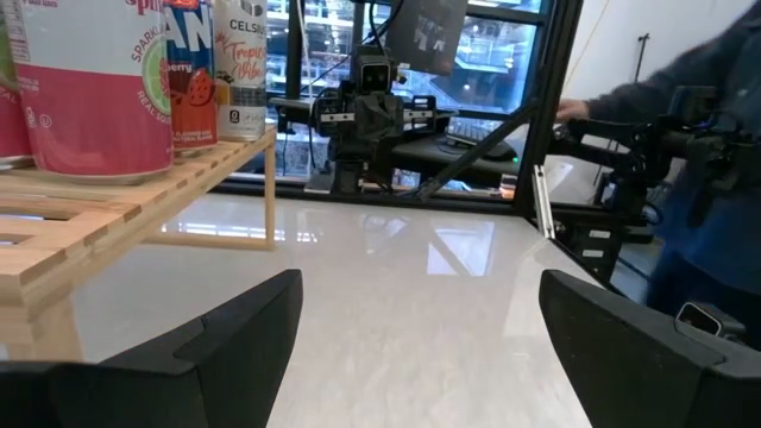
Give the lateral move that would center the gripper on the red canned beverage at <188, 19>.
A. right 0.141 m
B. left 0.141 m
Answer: B
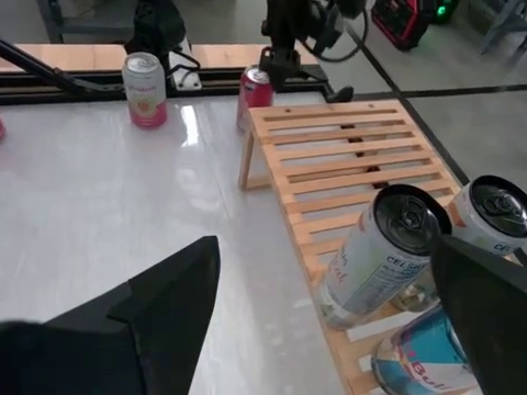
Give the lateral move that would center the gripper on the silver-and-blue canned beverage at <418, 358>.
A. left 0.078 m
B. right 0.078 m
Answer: B
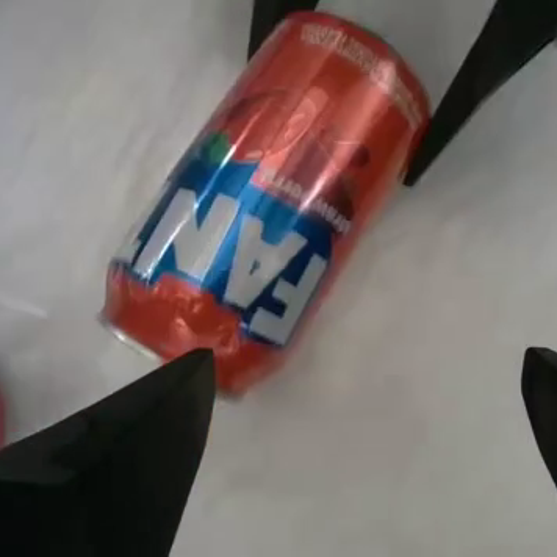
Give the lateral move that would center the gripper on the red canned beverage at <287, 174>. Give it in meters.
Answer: left 0.019 m
